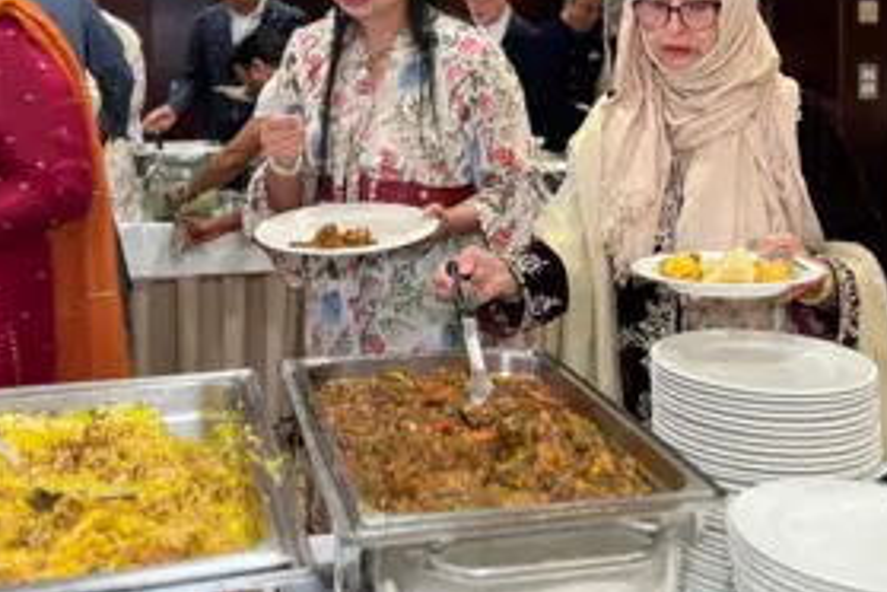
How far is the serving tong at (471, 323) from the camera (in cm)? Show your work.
Edges: (456, 259), (482, 404)
True size ≈ 15.6 cm
Size in pixels = √((482 - 456)² + (404 - 259)²) = 147 px
Focal length ≈ 1170 px
Depth = focal length · true size / size in pixels = 1170 · 15.6 / 147 = 124.2 cm
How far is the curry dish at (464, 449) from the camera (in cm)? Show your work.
Edges: (348, 474), (636, 459)
True size ≈ 25.5 cm
Size in pixels = √((636 - 348)² + (474 - 459)²) = 288 px
Depth = focal length · true size / size in pixels = 1170 · 25.5 / 288 = 103.6 cm
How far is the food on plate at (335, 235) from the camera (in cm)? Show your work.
Edges: (293, 243), (375, 243)
True size ≈ 12.1 cm
Size in pixels = 375 - 293 = 82 px
Depth = focal length · true size / size in pixels = 1170 · 12.1 / 82 = 172.6 cm
